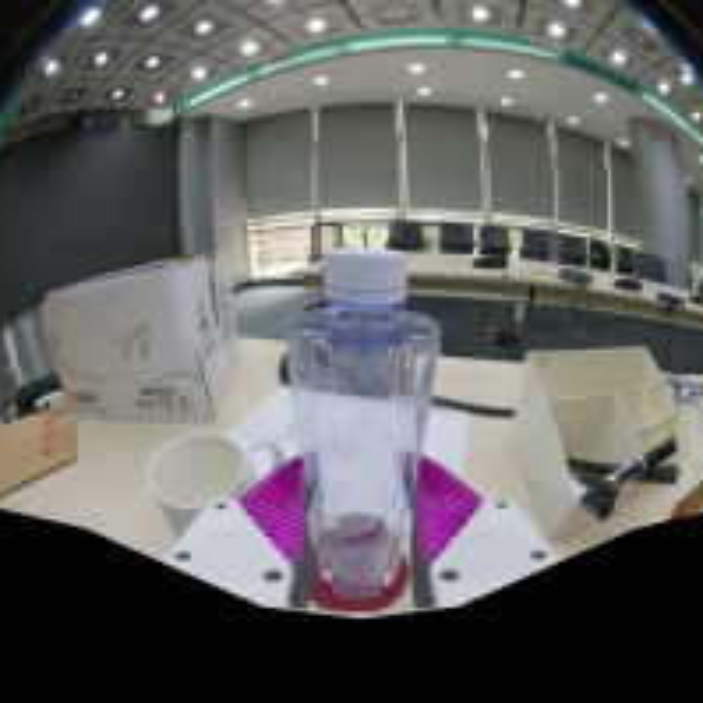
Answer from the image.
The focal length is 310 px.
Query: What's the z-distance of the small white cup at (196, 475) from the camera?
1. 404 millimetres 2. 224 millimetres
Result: 2.
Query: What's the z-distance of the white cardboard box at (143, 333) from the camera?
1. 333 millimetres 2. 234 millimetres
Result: 1.
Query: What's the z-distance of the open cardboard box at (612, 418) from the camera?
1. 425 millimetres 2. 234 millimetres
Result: 2.
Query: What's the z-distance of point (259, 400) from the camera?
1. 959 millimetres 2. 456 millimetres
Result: 2.
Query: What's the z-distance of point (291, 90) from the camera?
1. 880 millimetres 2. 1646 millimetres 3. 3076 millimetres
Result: 3.
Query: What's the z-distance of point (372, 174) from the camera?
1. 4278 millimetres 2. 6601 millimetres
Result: 1.
